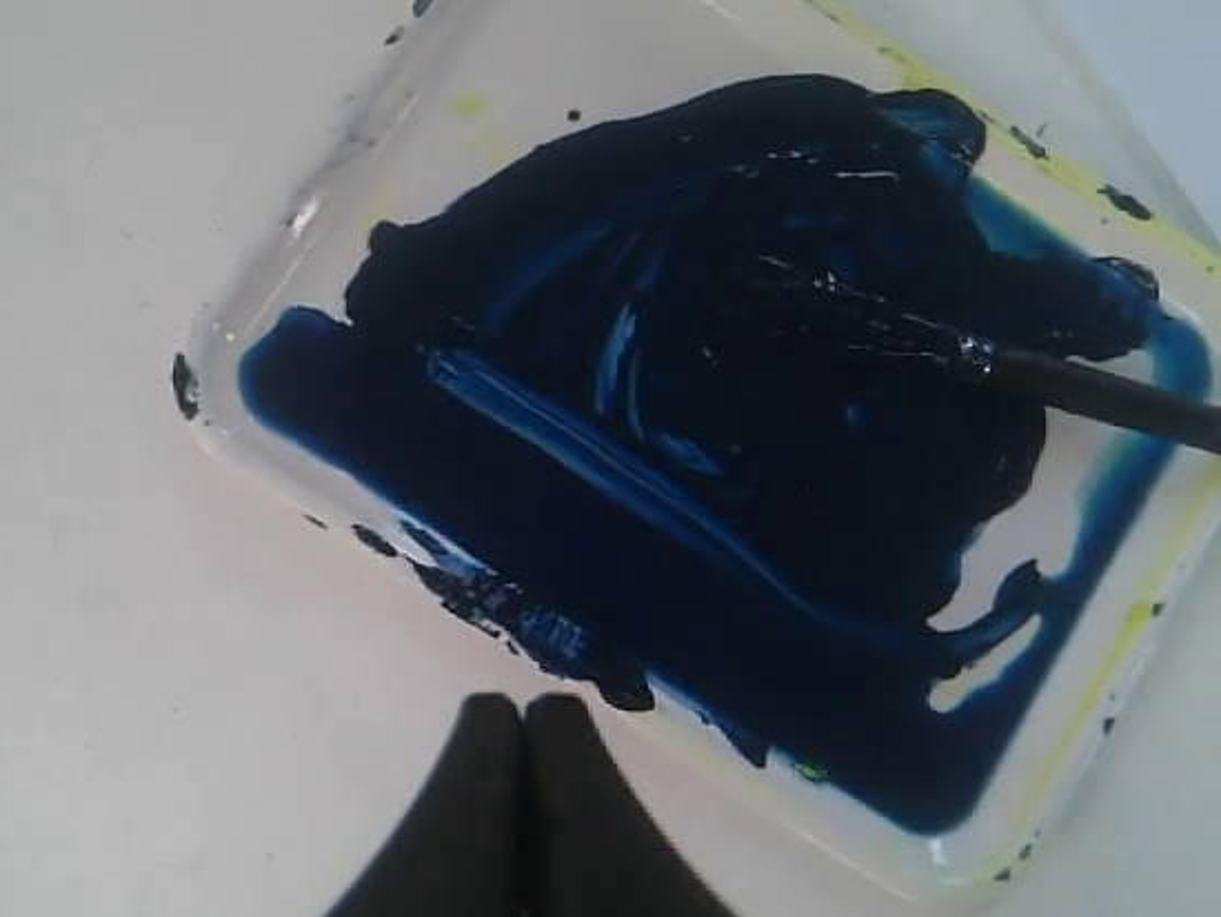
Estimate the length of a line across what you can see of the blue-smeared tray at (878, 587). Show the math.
True span: about 25.8 cm
Edge pixels: (353, 127), (1154, 637)
Apparent span = sqrt((1154 - 353)^2 + (637 - 127)^2) = 950 px
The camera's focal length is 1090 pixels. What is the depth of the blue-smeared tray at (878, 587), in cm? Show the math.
Distance = focal length * true span / apparent span = 1090 * 25.8 / 950 = 29.6 cm
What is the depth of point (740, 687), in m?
0.294
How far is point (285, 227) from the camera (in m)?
0.291
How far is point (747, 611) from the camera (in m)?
0.296
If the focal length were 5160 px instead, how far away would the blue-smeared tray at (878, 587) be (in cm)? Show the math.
Distance = focal length * true span / apparent span = 5160 * 25.8 / 950 = 140.1 cm
